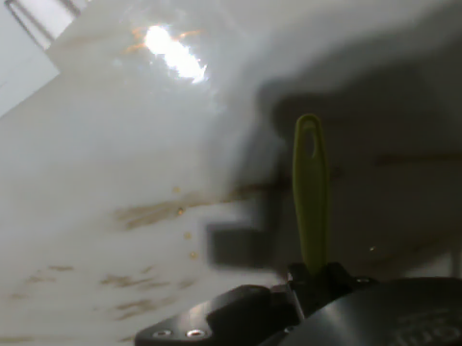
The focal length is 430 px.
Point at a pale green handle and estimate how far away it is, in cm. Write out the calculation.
Location: (310, 167)
Edges: (294, 195), (328, 195)
Size in pixels = 328 - 294 = 34 px
Real size ~ 1.6 cm
Depth = focal length * real size / size in pixels = 430 * 1.6 / 34 = 20.2 cm
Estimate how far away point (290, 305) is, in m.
0.135
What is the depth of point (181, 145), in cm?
24.1
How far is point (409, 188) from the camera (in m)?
0.252
